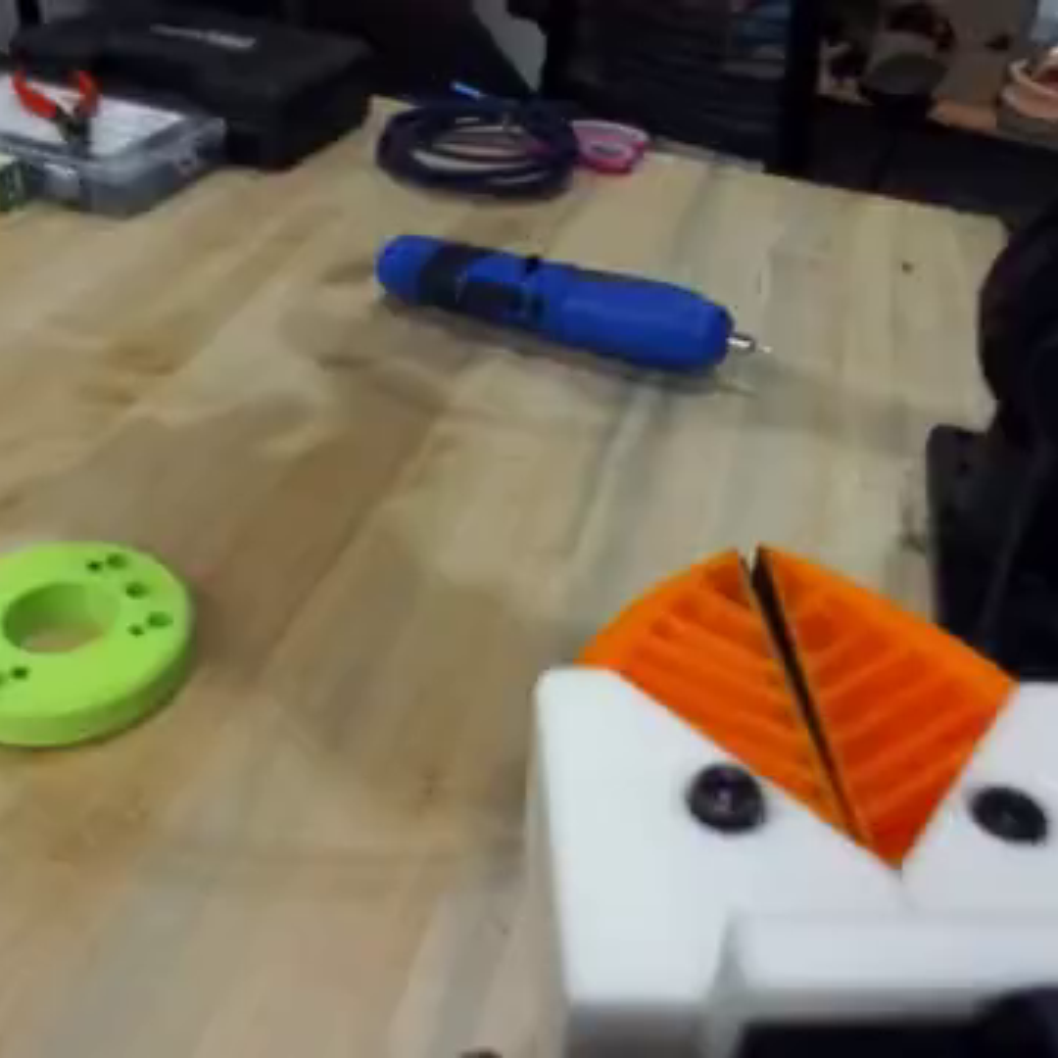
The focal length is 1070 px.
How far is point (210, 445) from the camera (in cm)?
49.7
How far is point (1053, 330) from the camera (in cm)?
39.4
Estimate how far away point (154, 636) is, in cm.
36.9
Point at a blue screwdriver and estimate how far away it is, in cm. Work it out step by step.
Position in the image: (642, 321)
Endpoints: (379, 256), (749, 349)
Apparent size = sqrt((749 - 379)^2 + (349 - 256)^2) = 382 px
Physical size: about 22.1 cm
Depth = focal length * physical size / apparent size = 1070 * 22.1 / 382 = 61.9 cm
